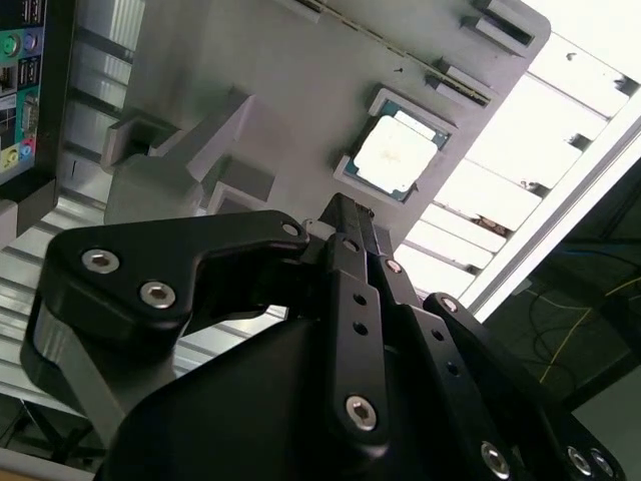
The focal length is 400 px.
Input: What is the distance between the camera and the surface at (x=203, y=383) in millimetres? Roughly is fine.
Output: It's roughly 66 millimetres from the lens.
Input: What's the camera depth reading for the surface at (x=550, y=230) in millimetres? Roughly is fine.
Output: Close to 301 millimetres.
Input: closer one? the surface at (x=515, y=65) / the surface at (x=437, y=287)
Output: Closer: the surface at (x=515, y=65)
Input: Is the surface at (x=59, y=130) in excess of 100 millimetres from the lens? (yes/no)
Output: yes
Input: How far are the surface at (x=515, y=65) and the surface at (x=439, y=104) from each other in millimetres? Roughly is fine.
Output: That's roughly 48 millimetres.
